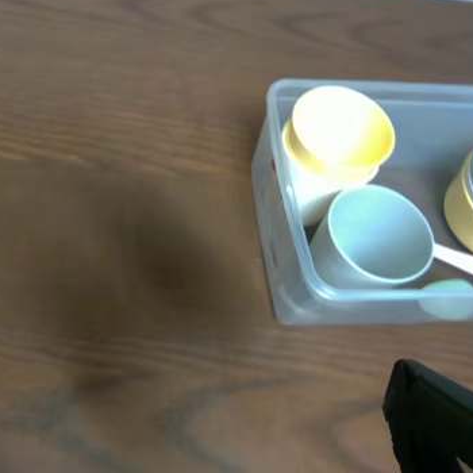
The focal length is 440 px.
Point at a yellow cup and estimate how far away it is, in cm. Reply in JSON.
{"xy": [343, 126], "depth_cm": 33.8}
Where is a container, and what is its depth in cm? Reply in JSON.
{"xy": [445, 115], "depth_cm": 39.0}
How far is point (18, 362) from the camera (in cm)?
32.5
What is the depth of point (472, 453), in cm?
6.9
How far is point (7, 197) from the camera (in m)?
0.388
